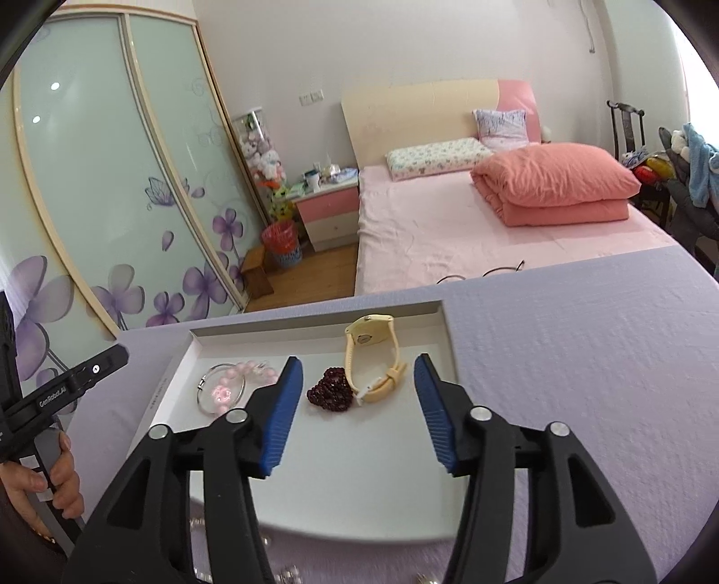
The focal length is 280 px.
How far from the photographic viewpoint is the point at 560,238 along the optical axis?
0.796m

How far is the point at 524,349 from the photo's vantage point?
0.735ft

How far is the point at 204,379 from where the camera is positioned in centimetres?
28.9

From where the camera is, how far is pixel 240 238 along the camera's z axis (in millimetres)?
1820

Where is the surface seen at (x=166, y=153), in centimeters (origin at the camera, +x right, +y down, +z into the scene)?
(-103.5, -74.3, 109.0)

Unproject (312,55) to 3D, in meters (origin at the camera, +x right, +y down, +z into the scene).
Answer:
(-0.335, -1.687, 1.426)

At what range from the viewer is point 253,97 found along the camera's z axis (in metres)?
1.608

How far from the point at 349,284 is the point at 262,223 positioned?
1.059m

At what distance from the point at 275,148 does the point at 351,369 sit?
210.8 centimetres

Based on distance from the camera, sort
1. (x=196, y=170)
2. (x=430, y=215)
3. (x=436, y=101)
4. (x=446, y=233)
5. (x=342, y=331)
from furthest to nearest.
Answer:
(x=436, y=101), (x=196, y=170), (x=430, y=215), (x=446, y=233), (x=342, y=331)

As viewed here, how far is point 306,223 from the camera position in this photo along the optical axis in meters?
1.909

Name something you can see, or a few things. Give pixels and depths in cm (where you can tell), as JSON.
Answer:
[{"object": "purple table", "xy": [584, 359], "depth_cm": 19.0}, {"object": "dark red bead bracelet", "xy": [330, 395]}, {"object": "yellow watch", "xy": [372, 354], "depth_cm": 26.7}]

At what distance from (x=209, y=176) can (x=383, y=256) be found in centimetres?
135.0

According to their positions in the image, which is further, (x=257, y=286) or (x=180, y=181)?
(x=257, y=286)

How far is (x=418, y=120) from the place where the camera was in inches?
65.13

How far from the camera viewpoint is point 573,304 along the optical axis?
0.240 meters

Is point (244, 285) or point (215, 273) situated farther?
point (244, 285)

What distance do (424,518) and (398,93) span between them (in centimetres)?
210.4
